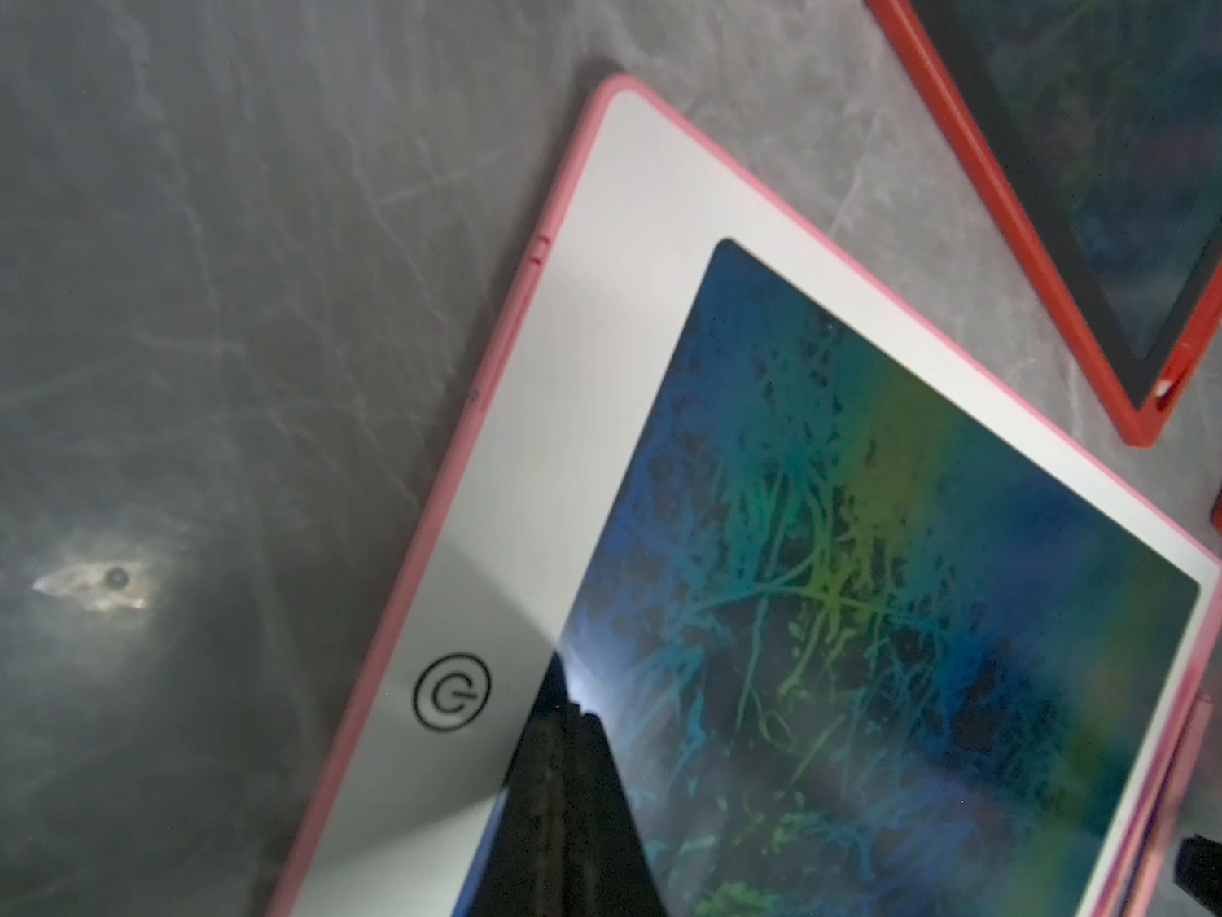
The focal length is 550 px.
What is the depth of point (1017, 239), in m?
0.125
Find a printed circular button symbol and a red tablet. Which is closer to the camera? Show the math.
Printed circular button symbol: at (457, 682), depth ≈ 8.8 cm
Red tablet: at (1130, 74), depth ≈ 13.1 cm
Comparison: 8.8 < 13.1
Closer to the camera: printed circular button symbol
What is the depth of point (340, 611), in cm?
8.3
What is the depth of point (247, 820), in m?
0.082
